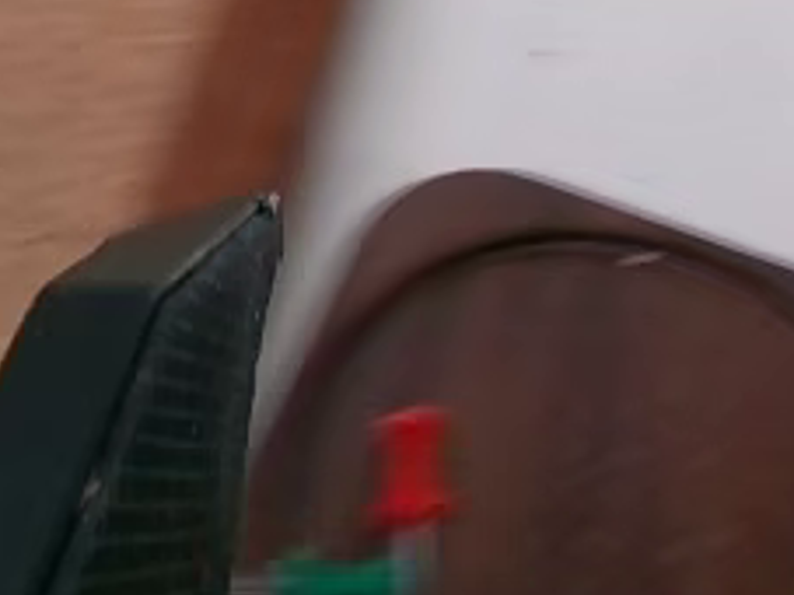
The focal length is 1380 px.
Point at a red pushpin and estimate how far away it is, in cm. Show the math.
Pixel: (414, 498)
Opposite edges: (407, 550), (418, 407)
Apparent size = √((418 − 407)² + (550 − 407)²) = 143 px
True size ≈ 1.7 cm
Distance = focal length × true size ÷ apparent size = 1380 × 1.7 ÷ 143 = 16.4 cm
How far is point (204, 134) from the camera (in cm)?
18.6
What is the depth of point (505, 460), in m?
0.17
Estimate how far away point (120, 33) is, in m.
0.20
